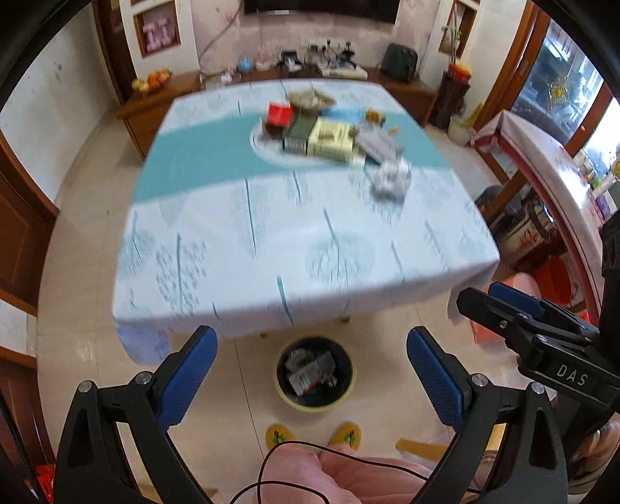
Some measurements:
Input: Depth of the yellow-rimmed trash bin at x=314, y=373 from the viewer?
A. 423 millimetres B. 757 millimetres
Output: B
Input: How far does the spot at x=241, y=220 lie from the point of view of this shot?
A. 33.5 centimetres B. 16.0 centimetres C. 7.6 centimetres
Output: A
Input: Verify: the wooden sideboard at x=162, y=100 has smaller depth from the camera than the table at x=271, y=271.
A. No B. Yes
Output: A
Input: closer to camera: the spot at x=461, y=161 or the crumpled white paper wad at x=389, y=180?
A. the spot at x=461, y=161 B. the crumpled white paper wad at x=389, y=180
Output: B
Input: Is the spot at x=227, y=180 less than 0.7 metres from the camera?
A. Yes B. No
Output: A
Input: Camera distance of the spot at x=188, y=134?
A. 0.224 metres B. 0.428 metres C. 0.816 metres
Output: B
